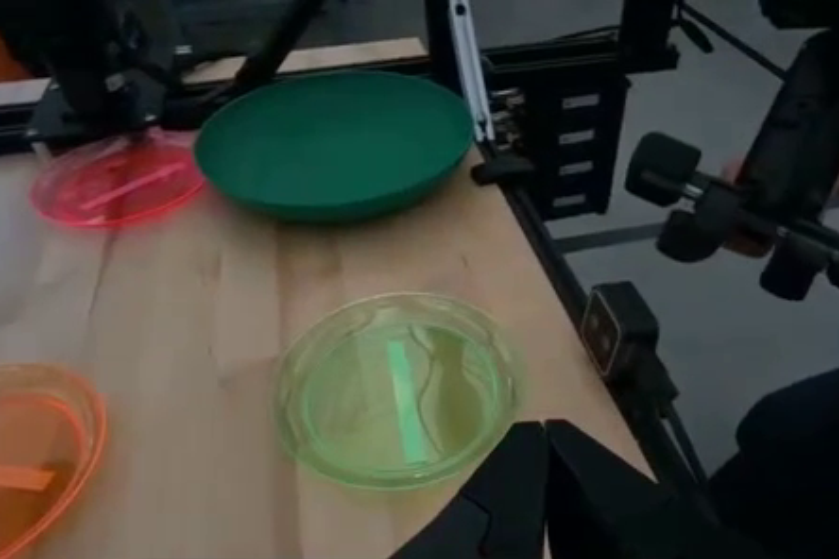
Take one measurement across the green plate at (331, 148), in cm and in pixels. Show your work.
True size ≈ 25.1 cm
Edge pixels: (195, 147), (467, 147)
Apparent size = 467 - 195 = 272 px
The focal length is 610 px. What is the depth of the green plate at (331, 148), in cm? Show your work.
Distance = focal length × true size / apparent size = 610 × 25.1 / 272 = 56.3 cm
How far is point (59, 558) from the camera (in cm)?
32.0
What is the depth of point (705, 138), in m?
2.34
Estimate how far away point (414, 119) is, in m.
0.63
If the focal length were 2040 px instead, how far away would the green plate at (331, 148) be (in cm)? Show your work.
Distance = focal length × true size / apparent size = 2040 × 25.1 / 272 = 188.2 cm
